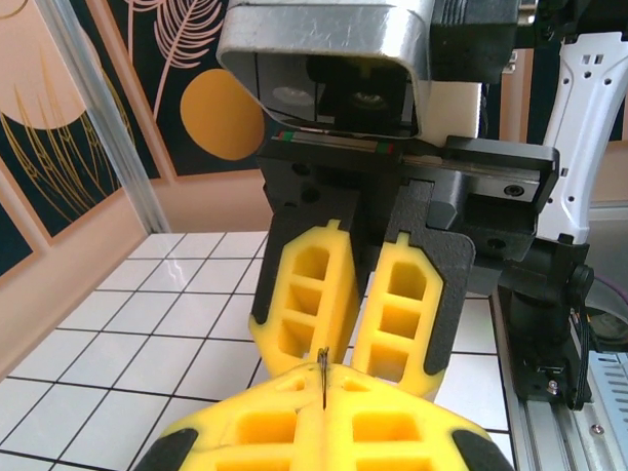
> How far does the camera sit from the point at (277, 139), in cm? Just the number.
14.4
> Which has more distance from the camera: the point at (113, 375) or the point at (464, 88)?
point at (113, 375)
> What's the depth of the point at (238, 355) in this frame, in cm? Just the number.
56.1
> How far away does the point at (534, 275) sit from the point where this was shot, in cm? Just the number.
40.9
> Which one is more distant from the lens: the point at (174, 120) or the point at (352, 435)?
point at (174, 120)
